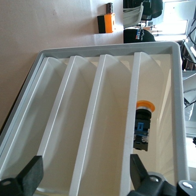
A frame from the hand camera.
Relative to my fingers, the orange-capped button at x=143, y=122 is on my right.
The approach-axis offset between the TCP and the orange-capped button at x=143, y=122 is 8.8 centimeters.
